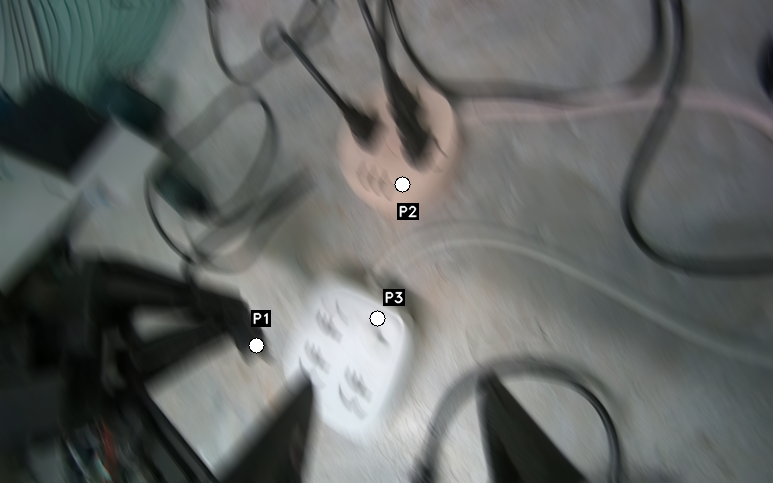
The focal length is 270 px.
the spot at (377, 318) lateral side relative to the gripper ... left
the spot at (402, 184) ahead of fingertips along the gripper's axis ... 16.2 cm
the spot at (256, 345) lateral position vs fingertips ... left by 10.3 cm
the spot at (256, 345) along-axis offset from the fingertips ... 8.5 cm
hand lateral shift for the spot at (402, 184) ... right by 0.6 cm
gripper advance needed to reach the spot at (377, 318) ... 10.4 cm
